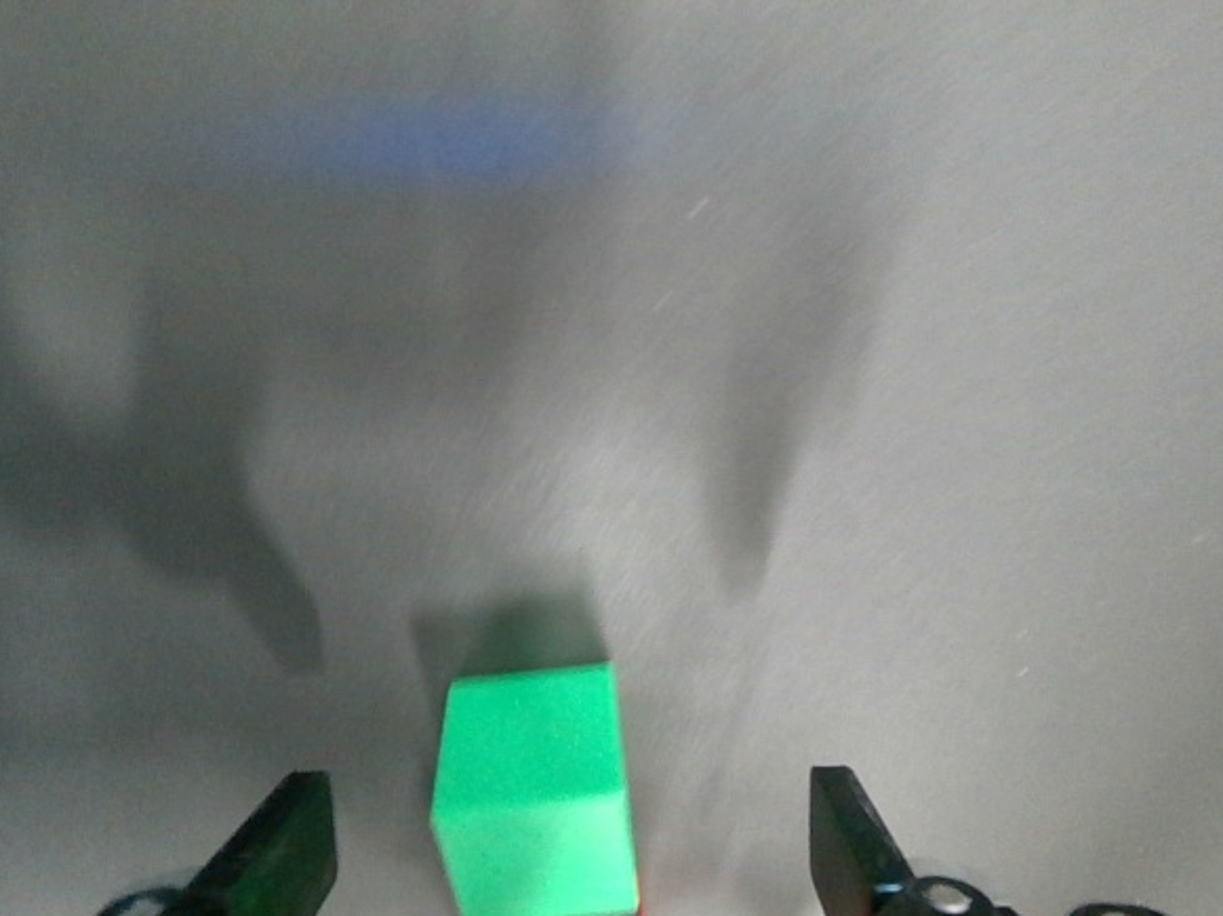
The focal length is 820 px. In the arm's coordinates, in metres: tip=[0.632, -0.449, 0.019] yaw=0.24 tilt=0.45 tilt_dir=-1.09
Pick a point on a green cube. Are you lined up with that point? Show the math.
Green cube: pixel (531, 826)
Where the gripper would land: (574, 823)
Gap right in the image ≈ -0.008 m
Gap up in the image ≈ 0.012 m
Image right, in the arm's axes = (cos(yaw), sin(yaw)) = (cos(0.24), sin(0.24)) = (0.971, 0.238)
Image up, in the arm's axes = (-sin(yaw), cos(yaw)) = (-0.238, 0.971)
Move = gap right × image right + gap up × image up = -0.008 × (0.971, 0.238) + 0.012 × (-0.238, 0.971) = (-0.011, 0.010) m
New position = tip + move = (0.632, -0.449) + (-0.011, 0.010) = (0.621, -0.439) m
Distance to move = √((-0.011)² + 0.010²) = 0.015 m
Lined up (within 0.02 m)? 0.015 < 0.02, so yes
